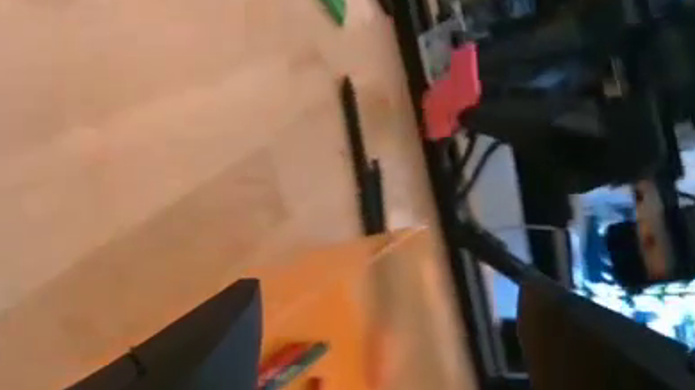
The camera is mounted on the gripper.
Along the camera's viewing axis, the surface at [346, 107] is 45.8 cm out.
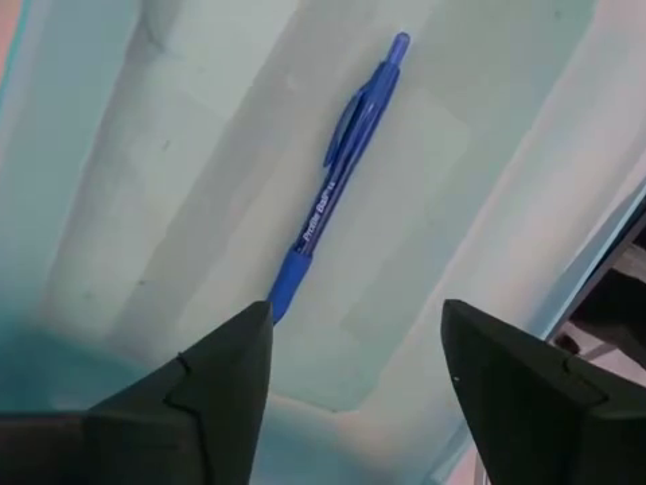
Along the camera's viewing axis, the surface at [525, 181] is 21.0 cm out.
